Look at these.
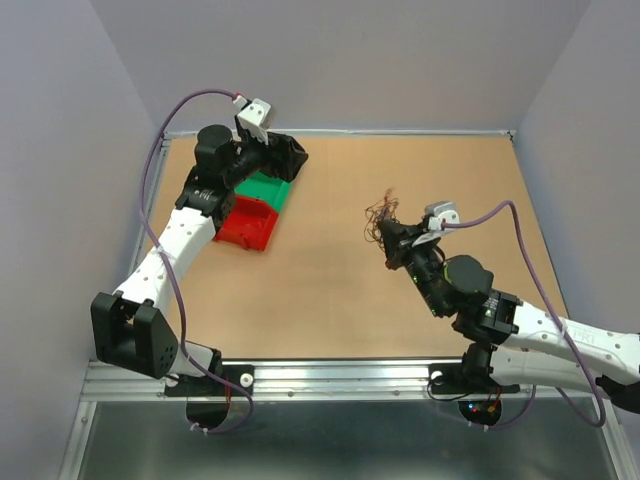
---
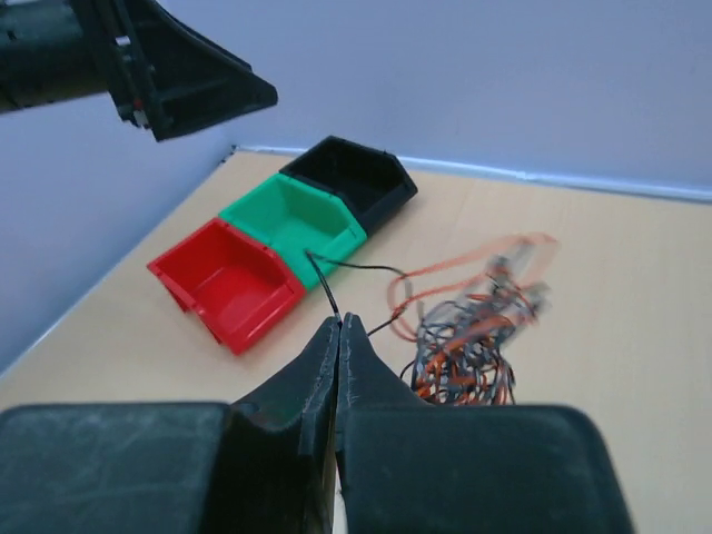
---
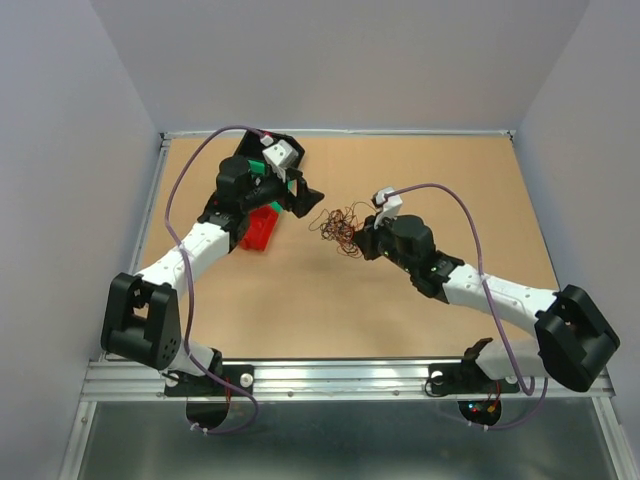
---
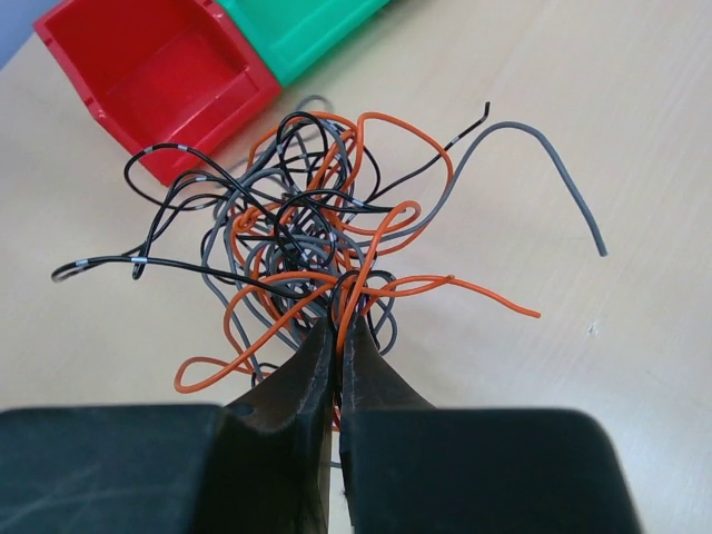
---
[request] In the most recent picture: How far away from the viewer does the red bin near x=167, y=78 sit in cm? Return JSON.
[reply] {"answer_cm": 41.8}
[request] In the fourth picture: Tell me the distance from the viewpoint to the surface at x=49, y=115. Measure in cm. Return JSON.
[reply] {"answer_cm": 44.5}
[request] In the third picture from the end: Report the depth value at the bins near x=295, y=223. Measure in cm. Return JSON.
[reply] {"answer_cm": 71.1}
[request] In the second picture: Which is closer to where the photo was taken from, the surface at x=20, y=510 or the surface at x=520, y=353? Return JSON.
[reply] {"answer": "surface at x=20, y=510"}
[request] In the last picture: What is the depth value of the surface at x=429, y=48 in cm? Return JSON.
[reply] {"answer_cm": 36.0}
